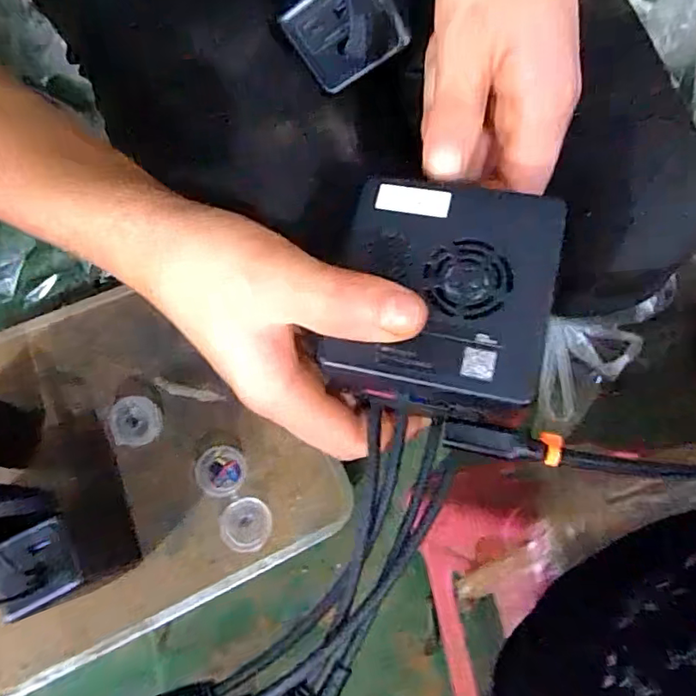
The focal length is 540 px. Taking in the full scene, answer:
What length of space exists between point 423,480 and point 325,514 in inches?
11.82

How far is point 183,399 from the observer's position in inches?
19.65

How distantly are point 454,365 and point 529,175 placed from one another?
0.09 m

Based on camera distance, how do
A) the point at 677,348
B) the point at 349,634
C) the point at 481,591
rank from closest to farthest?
the point at 349,634, the point at 481,591, the point at 677,348

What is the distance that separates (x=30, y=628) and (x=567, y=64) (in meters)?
0.53

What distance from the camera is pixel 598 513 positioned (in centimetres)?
35.6

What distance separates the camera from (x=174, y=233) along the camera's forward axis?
0.18 m

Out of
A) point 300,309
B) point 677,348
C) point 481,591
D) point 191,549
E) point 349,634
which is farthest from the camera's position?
point 677,348

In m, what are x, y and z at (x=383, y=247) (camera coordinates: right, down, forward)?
(0.013, -0.036, 0.190)

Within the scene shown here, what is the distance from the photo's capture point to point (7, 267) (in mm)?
552

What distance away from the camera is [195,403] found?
50.0 centimetres

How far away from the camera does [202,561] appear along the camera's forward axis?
1.509 feet

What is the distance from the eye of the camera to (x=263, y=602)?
1.819ft

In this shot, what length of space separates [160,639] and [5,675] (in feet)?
0.48

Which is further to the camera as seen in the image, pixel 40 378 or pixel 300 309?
pixel 40 378

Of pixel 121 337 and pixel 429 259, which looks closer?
pixel 429 259

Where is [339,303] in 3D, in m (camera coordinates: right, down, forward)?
(-0.003, -0.014, 0.166)

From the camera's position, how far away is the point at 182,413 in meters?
0.50

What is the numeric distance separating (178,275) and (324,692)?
158 mm

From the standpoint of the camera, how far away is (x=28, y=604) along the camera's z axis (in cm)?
32.9

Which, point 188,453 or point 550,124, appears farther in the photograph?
point 188,453

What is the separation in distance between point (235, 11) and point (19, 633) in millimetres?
488

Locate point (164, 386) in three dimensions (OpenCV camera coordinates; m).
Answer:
(-0.171, 0.036, 0.501)
